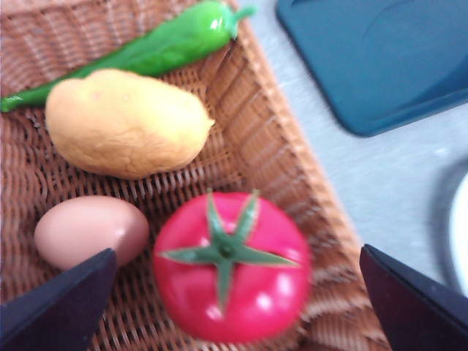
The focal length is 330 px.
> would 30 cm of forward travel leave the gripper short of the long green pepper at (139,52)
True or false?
false
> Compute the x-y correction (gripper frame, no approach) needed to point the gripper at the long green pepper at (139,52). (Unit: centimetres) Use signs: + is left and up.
[7.0, 7.0]
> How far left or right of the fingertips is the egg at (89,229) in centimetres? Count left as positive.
8.2
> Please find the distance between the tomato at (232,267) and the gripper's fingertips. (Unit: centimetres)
3.4
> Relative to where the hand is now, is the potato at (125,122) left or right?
left
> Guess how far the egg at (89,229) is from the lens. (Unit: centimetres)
18.1
